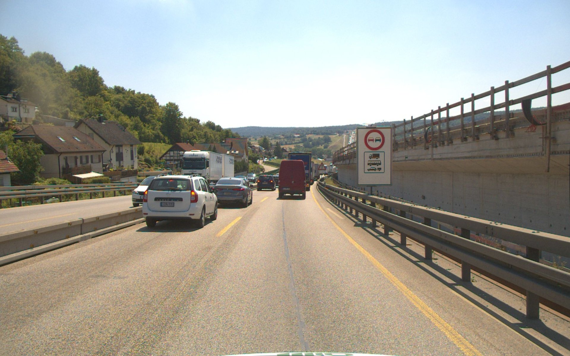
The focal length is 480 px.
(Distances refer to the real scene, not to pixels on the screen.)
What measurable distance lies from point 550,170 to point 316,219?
7.99m

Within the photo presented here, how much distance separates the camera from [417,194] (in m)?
30.0

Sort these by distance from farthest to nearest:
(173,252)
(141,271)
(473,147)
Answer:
1. (473,147)
2. (173,252)
3. (141,271)

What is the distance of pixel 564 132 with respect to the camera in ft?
41.1

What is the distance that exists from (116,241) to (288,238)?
4.17 m

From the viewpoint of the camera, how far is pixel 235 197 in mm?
22795

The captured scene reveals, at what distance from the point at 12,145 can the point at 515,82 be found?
219ft

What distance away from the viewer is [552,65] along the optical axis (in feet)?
41.4

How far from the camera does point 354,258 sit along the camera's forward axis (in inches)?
367

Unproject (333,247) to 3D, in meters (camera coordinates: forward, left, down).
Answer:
(10.75, -0.98, 1.55)

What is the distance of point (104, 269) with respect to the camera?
26.0 feet

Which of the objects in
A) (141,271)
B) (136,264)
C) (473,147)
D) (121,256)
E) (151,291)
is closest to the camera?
(151,291)

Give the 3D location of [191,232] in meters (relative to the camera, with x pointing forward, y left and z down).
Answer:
(13.38, 2.75, 1.52)

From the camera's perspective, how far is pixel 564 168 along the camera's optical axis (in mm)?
13740

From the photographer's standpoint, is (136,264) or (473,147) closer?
(136,264)

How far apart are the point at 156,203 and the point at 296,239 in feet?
13.4

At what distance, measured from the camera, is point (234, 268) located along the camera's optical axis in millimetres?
8206

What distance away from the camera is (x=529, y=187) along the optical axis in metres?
16.3

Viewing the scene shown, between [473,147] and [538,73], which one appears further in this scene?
[473,147]

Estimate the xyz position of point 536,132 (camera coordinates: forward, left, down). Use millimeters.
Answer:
(13821, -7120, -1181)

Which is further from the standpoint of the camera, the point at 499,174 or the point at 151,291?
the point at 499,174

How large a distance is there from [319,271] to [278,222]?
8453mm

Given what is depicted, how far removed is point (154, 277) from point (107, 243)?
14.2 ft
